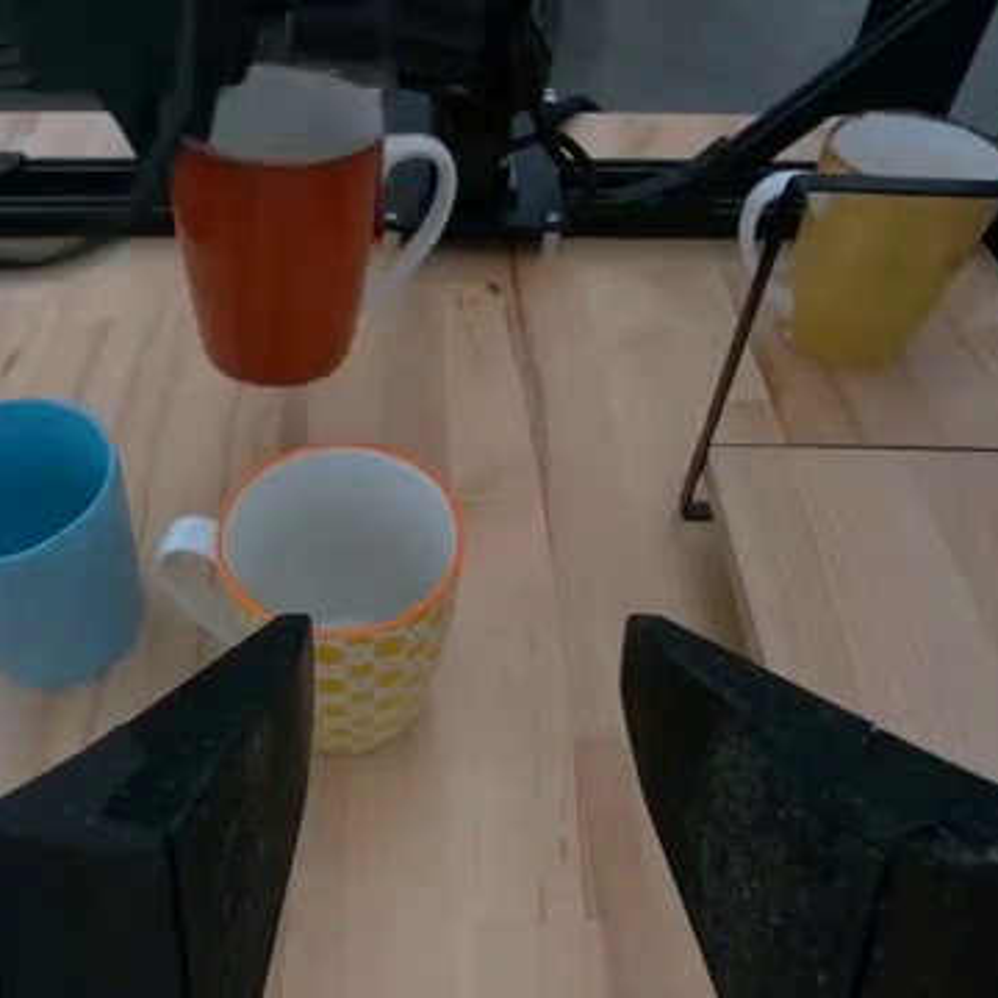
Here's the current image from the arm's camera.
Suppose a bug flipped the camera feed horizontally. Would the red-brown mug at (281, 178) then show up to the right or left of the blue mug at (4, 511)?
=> left
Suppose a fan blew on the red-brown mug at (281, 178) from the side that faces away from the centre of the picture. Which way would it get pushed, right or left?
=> right
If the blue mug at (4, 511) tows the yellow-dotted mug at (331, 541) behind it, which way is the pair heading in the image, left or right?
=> left
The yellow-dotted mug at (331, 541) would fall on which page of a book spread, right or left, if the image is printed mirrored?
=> right
